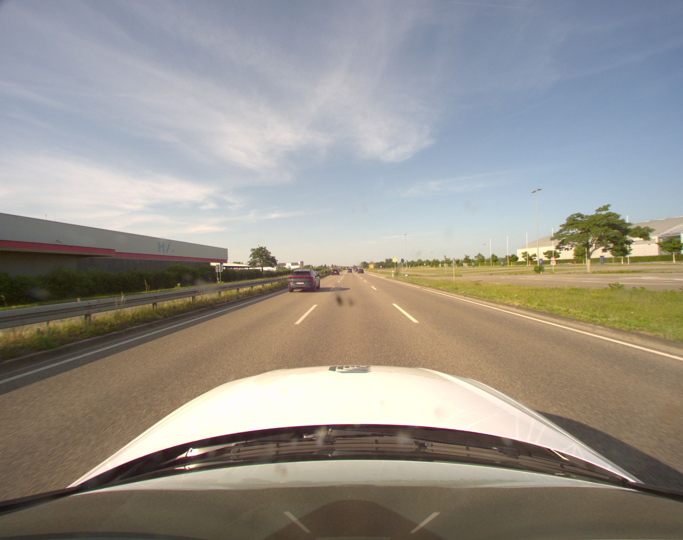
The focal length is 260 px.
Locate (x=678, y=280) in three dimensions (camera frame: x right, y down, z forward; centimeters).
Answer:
(2375, 83, 1829)

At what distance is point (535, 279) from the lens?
25.1m

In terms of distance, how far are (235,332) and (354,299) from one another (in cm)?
716

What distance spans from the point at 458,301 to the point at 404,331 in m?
6.40

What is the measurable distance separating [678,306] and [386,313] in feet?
34.5

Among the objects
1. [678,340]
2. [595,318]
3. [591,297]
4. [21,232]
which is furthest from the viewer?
[21,232]

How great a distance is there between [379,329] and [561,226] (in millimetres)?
43514

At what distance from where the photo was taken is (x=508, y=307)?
959 cm

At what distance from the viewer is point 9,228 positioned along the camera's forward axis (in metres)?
28.9

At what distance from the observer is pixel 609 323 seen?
6002 millimetres

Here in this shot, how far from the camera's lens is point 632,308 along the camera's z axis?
9.51 metres

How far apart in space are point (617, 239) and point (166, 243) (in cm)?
7394

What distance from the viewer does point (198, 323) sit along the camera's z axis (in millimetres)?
7466

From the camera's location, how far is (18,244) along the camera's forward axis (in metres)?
26.5

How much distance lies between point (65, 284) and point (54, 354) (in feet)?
100

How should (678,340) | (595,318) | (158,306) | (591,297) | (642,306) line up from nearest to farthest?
(678,340) → (595,318) → (158,306) → (642,306) → (591,297)

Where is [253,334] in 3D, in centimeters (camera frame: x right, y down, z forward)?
(-220, 155, 607)

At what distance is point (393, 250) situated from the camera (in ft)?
123

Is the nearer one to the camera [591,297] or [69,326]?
[69,326]

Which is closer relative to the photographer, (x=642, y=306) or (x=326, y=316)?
(x=326, y=316)

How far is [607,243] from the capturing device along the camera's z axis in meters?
31.4

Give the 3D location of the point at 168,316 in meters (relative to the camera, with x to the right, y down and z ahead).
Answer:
(-5.43, 1.43, 7.80)

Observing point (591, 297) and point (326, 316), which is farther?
point (591, 297)
